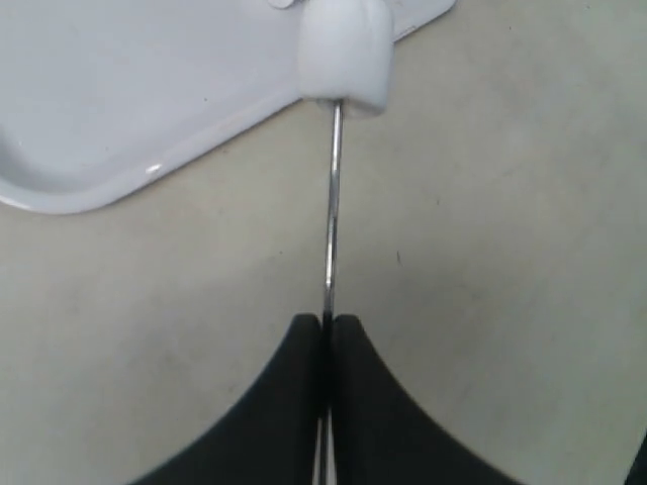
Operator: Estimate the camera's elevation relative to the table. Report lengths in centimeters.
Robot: 17.9 cm
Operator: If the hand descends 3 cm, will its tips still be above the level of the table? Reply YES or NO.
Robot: YES
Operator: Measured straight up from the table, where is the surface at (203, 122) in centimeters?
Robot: 0.0 cm
